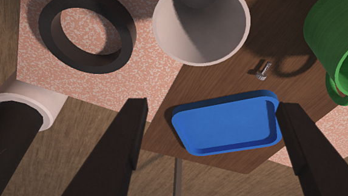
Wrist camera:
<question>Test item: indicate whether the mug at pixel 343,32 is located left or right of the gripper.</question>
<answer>right</answer>
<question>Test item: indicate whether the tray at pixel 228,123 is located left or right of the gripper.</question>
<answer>right</answer>
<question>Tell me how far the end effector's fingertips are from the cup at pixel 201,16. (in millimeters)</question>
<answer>approx. 151 millimeters</answer>
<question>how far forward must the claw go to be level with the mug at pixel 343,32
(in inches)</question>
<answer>approx. 4.3 inches</answer>
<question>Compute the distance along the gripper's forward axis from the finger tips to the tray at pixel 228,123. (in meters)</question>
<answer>approx. 0.167 meters</answer>
